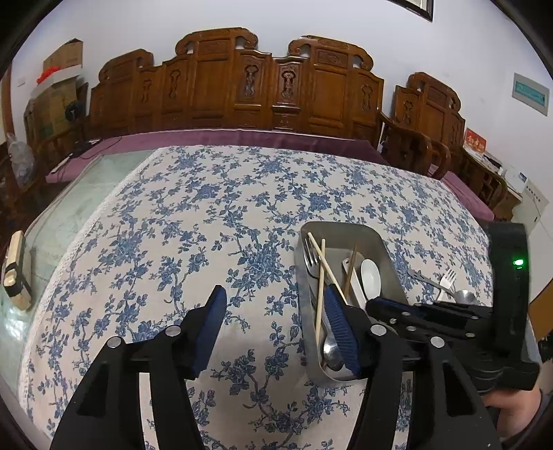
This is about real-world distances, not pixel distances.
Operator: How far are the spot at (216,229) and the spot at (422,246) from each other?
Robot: About 39.7 cm
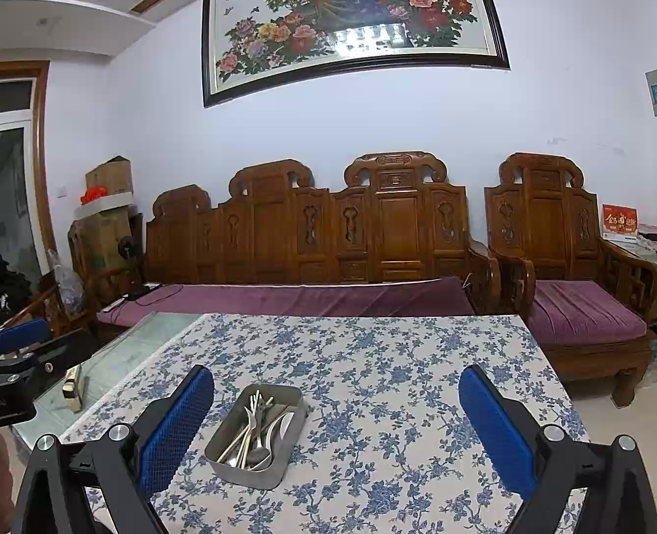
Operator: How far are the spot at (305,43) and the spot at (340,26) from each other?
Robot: About 22.3 cm
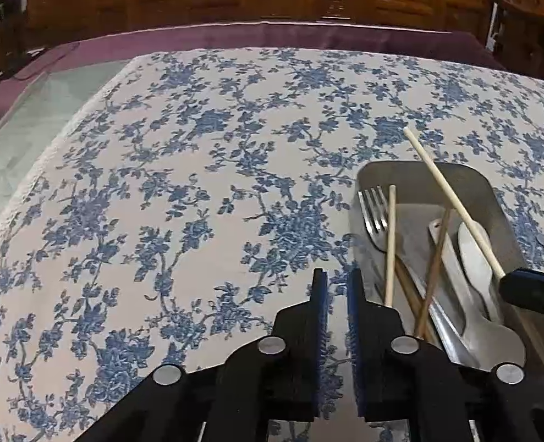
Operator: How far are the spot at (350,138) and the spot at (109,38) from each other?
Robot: About 124.7 cm
